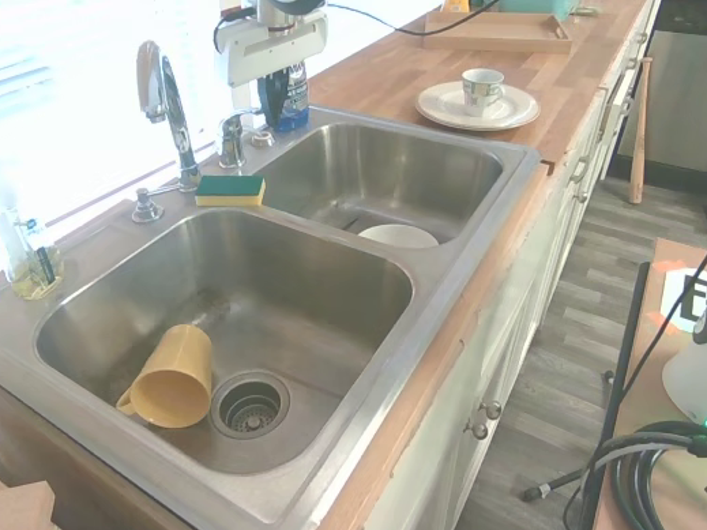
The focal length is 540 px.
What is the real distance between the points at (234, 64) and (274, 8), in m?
0.09
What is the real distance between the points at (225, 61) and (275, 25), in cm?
8.9
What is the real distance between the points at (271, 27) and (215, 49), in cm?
8.3
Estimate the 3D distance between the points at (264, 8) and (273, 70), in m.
0.10
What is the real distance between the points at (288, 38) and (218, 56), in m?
0.12
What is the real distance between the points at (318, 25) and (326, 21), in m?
0.01
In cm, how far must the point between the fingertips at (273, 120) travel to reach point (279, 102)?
3.6
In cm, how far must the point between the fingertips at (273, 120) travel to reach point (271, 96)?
5.4
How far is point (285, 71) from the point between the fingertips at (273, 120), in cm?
8.5
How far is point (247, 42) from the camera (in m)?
0.73
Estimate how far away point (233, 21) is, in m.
0.71
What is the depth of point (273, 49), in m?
0.76
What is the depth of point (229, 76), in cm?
72.8
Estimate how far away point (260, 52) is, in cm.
74.9
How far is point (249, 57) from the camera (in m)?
0.74
